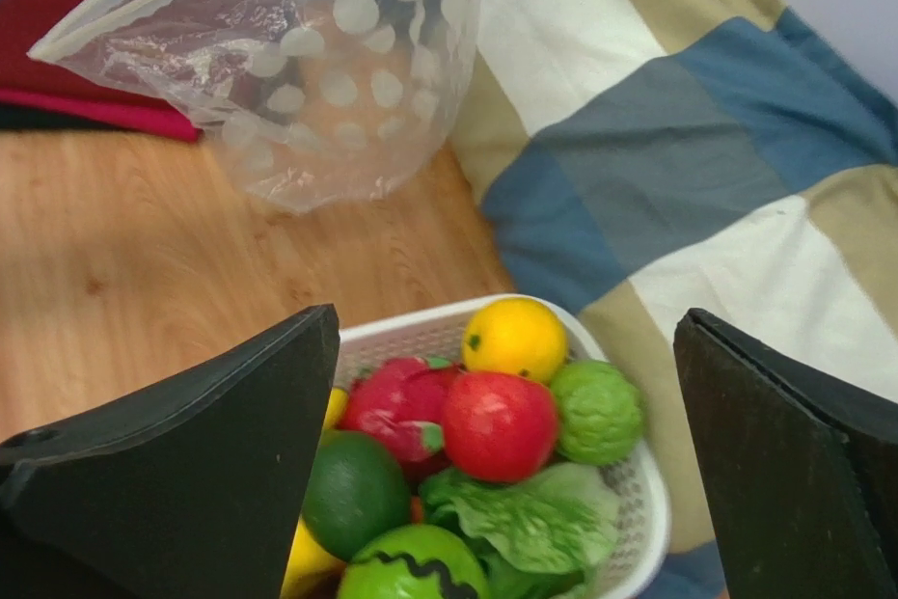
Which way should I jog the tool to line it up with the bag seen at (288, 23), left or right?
left
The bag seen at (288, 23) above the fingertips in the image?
yes
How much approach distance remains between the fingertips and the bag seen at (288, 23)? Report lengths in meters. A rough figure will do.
~0.25 meters
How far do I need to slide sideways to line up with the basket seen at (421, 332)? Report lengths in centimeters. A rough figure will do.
left 7 centimeters
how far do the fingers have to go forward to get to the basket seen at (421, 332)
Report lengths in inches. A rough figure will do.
~7 inches
